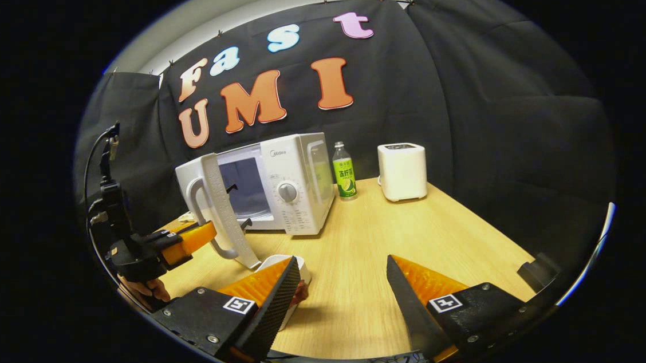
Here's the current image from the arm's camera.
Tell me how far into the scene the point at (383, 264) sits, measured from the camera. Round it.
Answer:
0.26 metres
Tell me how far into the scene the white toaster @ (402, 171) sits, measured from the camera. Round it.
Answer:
0.43 metres
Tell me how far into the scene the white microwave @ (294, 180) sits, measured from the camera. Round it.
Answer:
0.36 metres
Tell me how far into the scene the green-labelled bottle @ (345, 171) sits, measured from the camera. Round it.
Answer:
0.56 metres
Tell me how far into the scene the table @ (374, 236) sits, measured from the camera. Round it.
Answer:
0.35 metres
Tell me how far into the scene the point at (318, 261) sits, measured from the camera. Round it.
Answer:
0.31 metres
